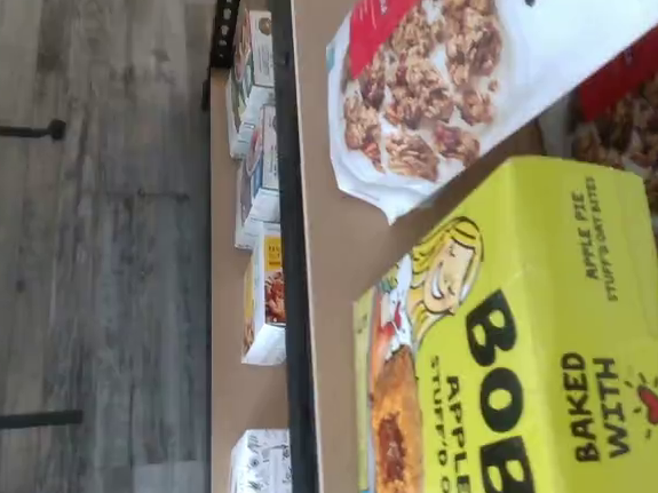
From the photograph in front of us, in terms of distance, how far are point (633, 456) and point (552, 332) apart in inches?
1.46

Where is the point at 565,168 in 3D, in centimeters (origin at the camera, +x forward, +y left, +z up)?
(21.3, -7.3, 2.4)

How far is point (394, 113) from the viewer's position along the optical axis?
0.314 metres

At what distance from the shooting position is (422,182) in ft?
1.085

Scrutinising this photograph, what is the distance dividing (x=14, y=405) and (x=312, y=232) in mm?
775

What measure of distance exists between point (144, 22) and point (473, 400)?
1220mm

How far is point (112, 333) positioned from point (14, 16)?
60.8cm

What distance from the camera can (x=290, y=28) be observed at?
16.63 inches

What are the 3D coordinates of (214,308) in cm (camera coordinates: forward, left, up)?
(101.4, 16.8, -9.1)

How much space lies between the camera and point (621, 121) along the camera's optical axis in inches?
13.87

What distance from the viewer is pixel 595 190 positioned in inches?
8.34

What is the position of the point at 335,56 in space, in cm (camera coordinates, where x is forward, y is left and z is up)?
(37.2, -0.4, 10.2)

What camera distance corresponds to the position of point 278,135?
0.443 metres

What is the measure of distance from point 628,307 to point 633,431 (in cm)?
3.5

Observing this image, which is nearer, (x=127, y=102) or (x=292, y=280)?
(x=292, y=280)

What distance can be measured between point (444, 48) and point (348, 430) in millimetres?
174

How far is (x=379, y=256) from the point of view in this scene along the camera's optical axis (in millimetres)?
360

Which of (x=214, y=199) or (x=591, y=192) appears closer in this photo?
(x=591, y=192)

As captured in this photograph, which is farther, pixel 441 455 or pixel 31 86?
pixel 31 86

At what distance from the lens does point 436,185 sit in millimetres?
325

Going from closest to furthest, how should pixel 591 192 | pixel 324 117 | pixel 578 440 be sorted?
1. pixel 578 440
2. pixel 591 192
3. pixel 324 117

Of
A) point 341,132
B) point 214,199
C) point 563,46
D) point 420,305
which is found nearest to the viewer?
point 563,46

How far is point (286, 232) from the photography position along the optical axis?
0.404 meters
